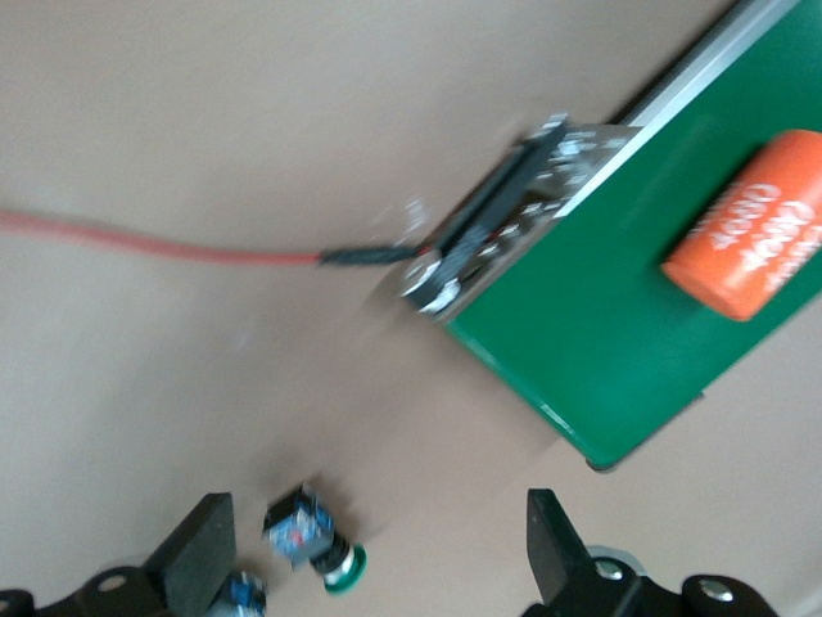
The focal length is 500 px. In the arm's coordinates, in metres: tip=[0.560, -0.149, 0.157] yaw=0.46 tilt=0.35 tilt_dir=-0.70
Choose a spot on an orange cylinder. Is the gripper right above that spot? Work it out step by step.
Orange cylinder: at (760, 230)
Where the gripper would land: (359, 310)
Offset right in the picture ≈ 0.186 m
Offset up in the picture ≈ 0.063 m
Picture right, in the arm's axes = (cos(yaw), sin(yaw)) = (cos(0.46), sin(0.46)) = (0.896, 0.444)
Picture up, in the arm's axes = (-sin(yaw), cos(yaw)) = (-0.444, 0.896)
Move = offset right × picture right + offset up × picture up = 0.186 × (0.896, 0.444) + 0.063 × (-0.444, 0.896) = (0.139, 0.139) m
Target = tip + move = (0.560, -0.149) + (0.139, 0.139) = (0.699, -0.010) m
Length of the move = √(0.139² + 0.139²) = 0.197 m
Lined up (within 0.02 m)? 0.197 ≥ 0.02, so no
